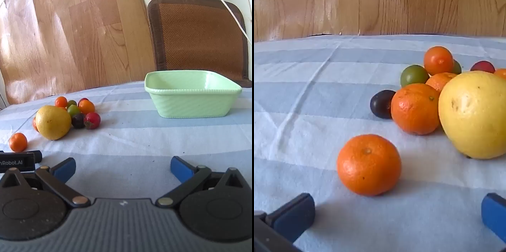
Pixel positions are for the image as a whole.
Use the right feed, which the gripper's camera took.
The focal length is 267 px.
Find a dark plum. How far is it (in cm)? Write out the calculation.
Pixel: (381, 103)
Opposite edges: (379, 117), (384, 90)
Span in the image = √((384 − 379)² + (117 − 90)²) = 27 px
Actual span ≈ 2.4 cm
Depth = focal length × actual span ÷ span in the image = 267 × 2.4 ÷ 27 = 23.7 cm
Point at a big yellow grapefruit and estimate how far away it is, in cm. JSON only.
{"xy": [483, 114], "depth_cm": 15.1}
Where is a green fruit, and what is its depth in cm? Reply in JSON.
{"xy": [414, 75], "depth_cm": 24.5}
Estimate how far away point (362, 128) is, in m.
0.21
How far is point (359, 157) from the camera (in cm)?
15.0
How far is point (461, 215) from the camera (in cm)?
14.9
